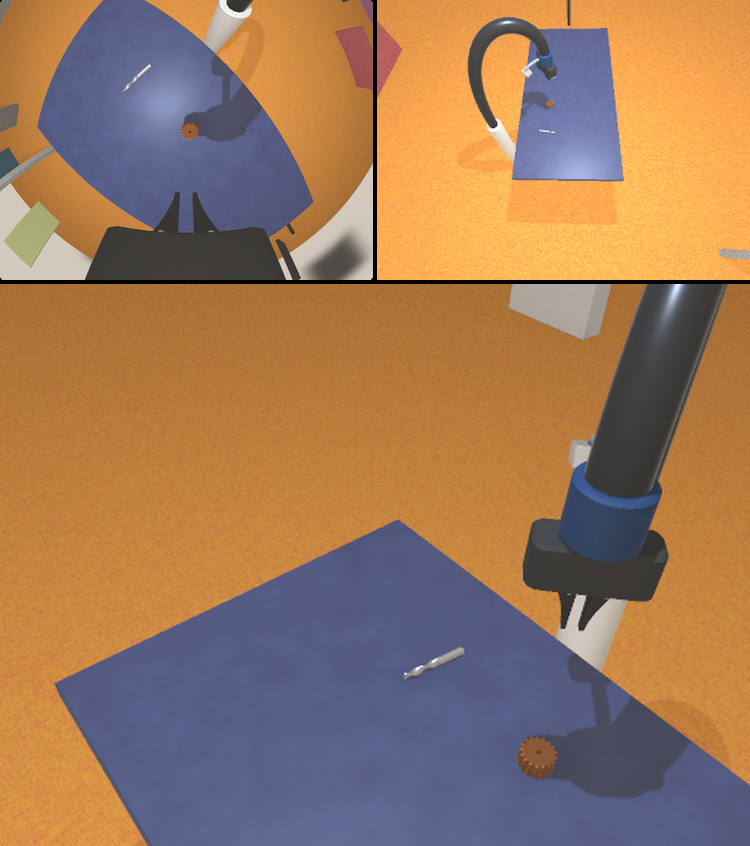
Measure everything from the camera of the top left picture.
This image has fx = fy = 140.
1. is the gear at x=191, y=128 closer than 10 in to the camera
Nope.
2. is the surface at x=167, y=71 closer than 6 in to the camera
Nope.
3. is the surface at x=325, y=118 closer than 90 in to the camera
Yep.
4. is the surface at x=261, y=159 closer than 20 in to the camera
Yep.
